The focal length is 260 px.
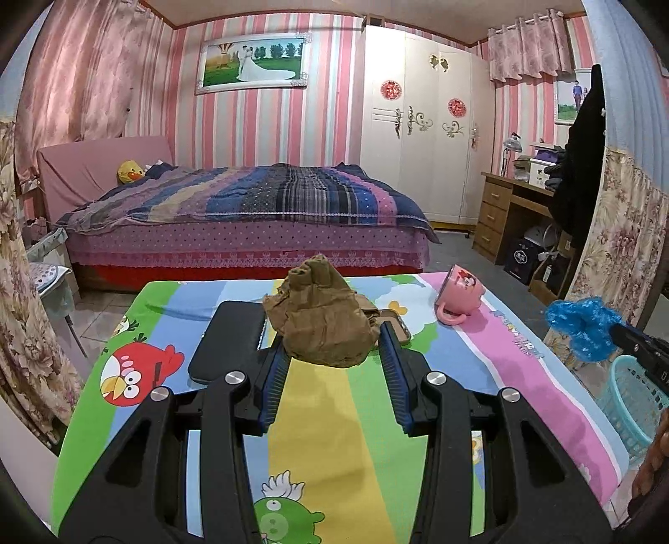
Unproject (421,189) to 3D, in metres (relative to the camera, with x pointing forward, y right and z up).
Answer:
(2.494, 0.896, 0.793)

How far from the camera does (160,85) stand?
199.2cm

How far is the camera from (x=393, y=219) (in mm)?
1110

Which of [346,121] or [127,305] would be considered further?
[346,121]

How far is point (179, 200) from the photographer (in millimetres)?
1084

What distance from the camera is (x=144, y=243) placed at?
1008mm

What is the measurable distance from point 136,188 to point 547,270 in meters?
3.055

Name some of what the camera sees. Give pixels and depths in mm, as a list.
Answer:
- pink mug [460, 299]: 386 mm
- low table [317, 444]: 210 mm
- wooden desk [510, 209]: 1710 mm
- bed [250, 218]: 1040 mm
- white wardrobe [422, 138]: 2273 mm

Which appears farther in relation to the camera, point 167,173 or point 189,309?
point 167,173

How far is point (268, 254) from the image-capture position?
1.110m

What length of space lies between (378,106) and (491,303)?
2304 mm

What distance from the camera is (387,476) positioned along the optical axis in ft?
0.581

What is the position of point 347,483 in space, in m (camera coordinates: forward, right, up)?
(0.170, 0.012, -0.194)

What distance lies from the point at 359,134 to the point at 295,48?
1407mm

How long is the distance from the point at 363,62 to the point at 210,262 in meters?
2.408

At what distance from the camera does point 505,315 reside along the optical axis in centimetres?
41.0

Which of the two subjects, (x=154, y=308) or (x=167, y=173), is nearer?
(x=154, y=308)

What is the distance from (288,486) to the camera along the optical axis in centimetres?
16.4
